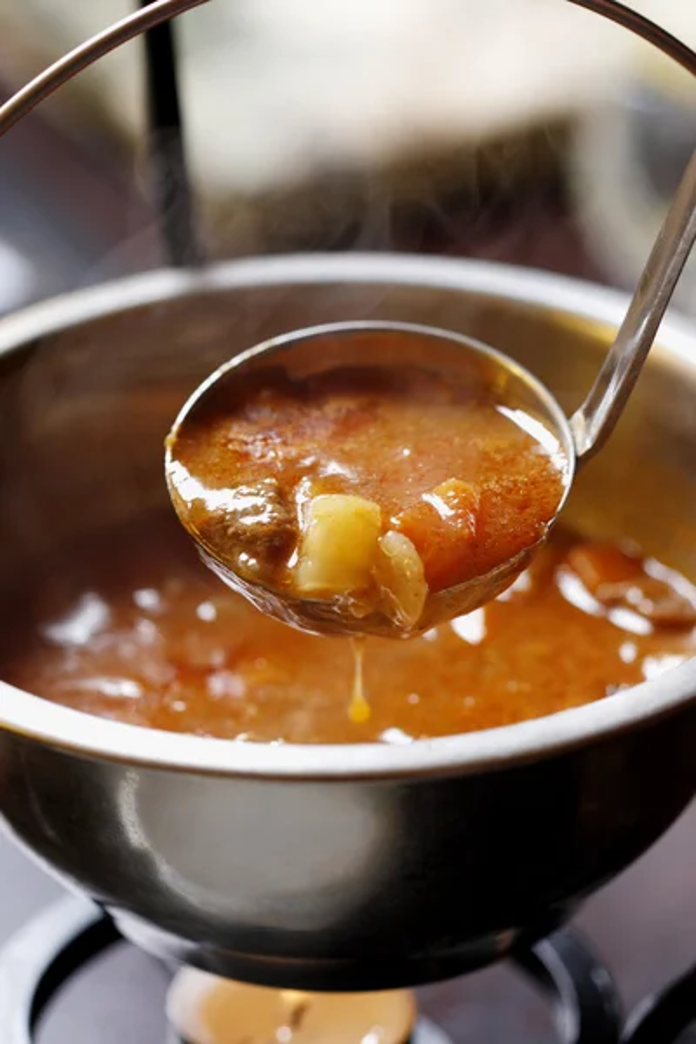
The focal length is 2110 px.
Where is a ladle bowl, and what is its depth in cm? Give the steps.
Location: (378, 354)
Endpoints: (204, 559), (517, 364)
Apparent size = √((517 − 204)² + (559 − 364)²) = 369 px
Physical size ≈ 8.0 cm
Depth = focal length × physical size ÷ apparent size = 2110 × 8.0 ÷ 369 = 45.7 cm
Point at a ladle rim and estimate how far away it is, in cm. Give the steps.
Location: (401, 329)
Endpoints: (185, 406), (571, 430)
Apparent size = √((571 − 185)² + (430 − 406)²) = 387 px
Physical size ≈ 8.4 cm
Depth = focal length × physical size ÷ apparent size = 2110 × 8.4 ÷ 387 = 45.8 cm
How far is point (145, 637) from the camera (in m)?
0.498
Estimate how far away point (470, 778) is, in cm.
36.3
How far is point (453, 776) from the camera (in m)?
0.361
